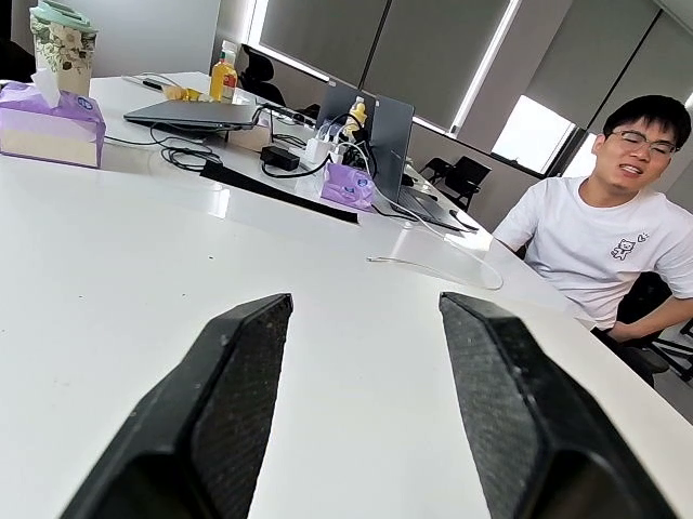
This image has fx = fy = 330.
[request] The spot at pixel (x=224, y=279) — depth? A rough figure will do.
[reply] 33 cm
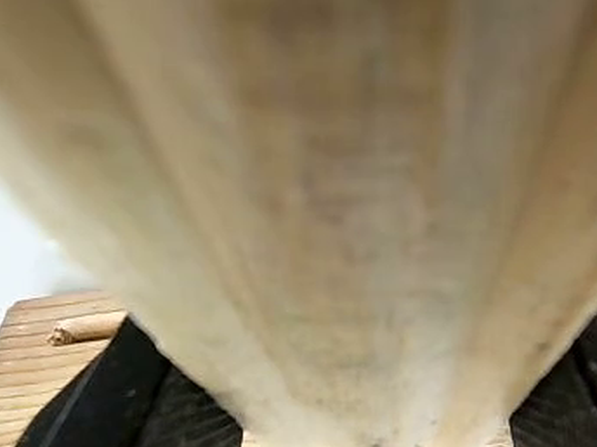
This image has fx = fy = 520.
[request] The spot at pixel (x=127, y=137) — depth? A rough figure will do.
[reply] 5 cm
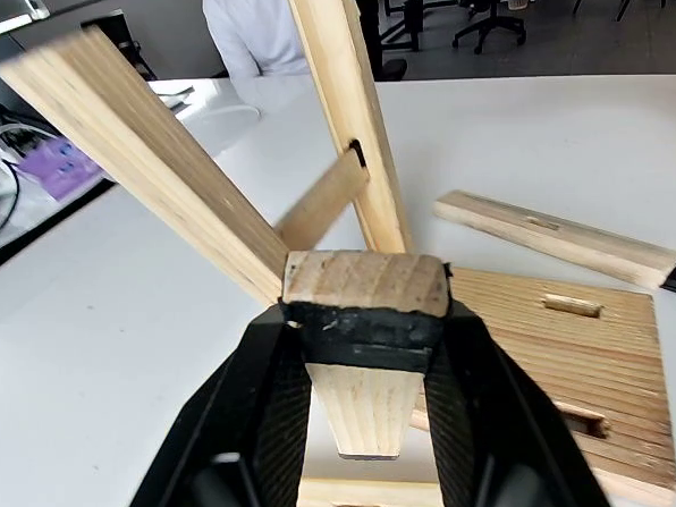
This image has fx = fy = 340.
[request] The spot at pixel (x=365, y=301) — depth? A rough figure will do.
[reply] 7 cm
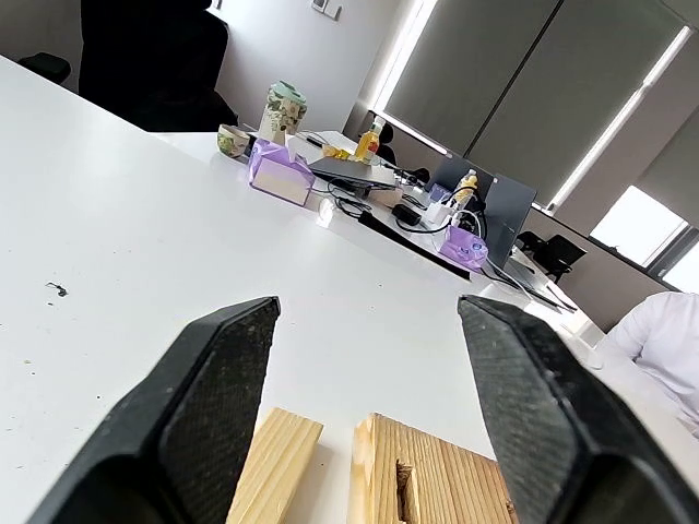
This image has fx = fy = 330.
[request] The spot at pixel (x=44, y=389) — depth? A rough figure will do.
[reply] 17 cm
